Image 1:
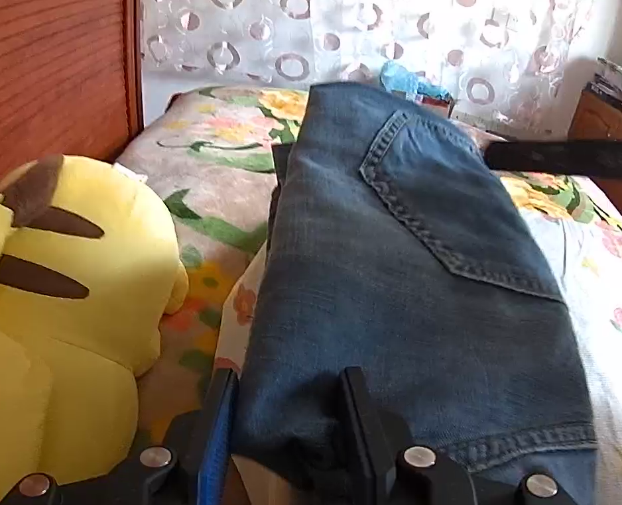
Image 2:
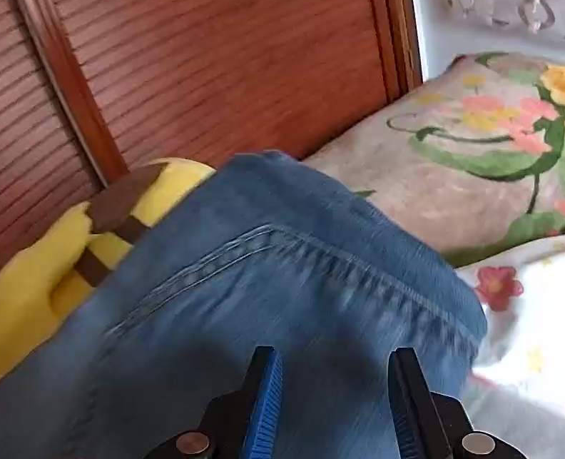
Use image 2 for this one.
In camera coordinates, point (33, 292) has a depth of 35 cm.
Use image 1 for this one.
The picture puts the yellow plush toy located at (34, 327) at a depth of 26 cm.
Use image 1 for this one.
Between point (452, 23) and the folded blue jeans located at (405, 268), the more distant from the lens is point (452, 23).
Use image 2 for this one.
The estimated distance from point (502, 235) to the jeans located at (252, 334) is 50 cm.
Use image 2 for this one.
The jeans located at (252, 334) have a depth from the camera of 12 cm.
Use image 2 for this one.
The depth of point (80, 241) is 38 cm.
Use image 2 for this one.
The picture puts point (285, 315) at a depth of 12 cm.
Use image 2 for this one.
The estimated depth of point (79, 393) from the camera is 12 cm.
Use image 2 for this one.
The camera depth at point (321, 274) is 12 cm.
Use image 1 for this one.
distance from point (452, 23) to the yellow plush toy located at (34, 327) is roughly 203 cm
